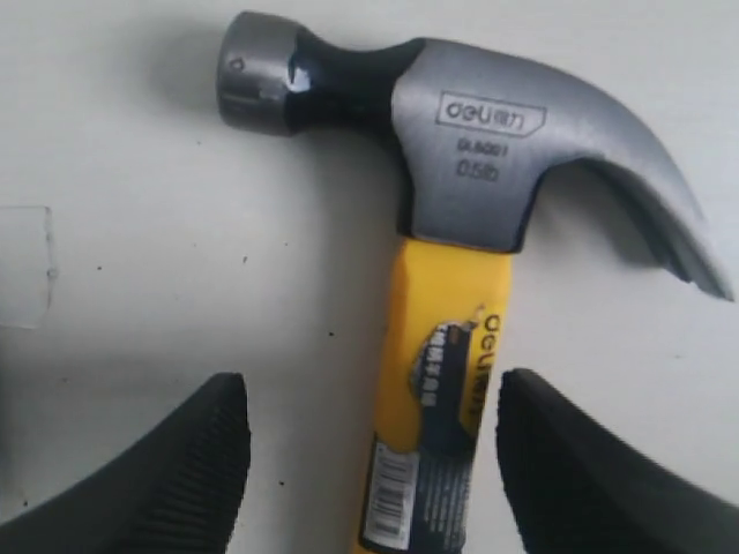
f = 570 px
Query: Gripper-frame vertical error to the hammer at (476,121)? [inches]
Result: up: 2.3
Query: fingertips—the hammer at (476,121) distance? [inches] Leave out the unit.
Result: 2.5
